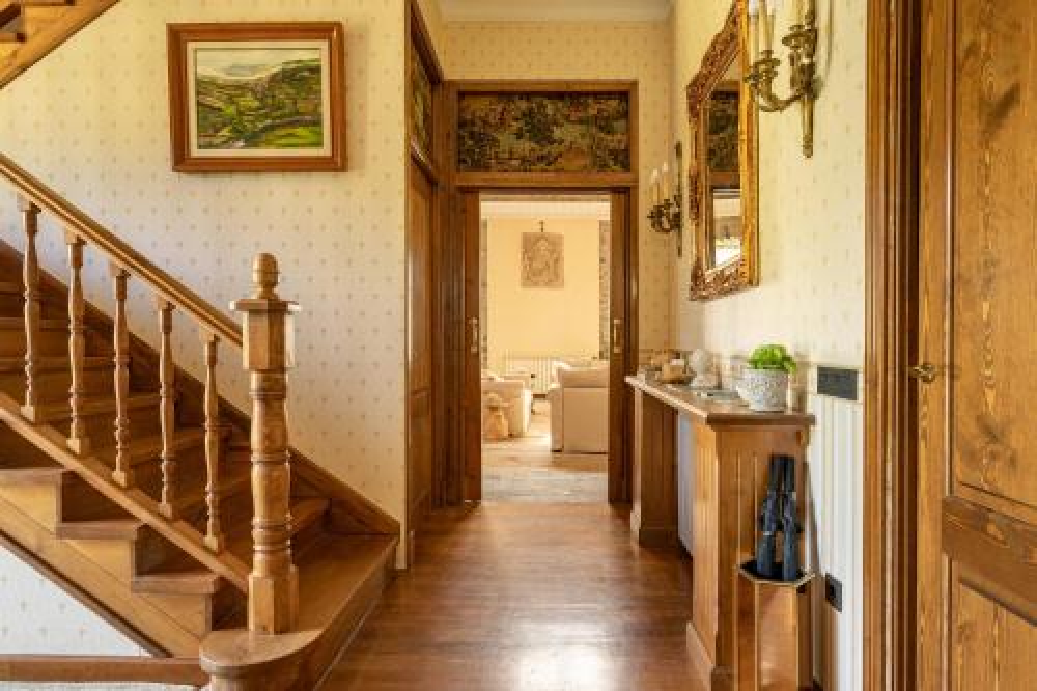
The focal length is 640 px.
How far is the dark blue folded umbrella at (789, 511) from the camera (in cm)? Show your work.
Edge pixels: (790, 458), (789, 580)
Physical size ≈ 37.3 cm
Size in the image = √((790 - 789)² + (580 - 458)²) = 122 px
Distance = focal length × physical size / size in the image = 640 × 37.3 / 122 = 195.7 cm
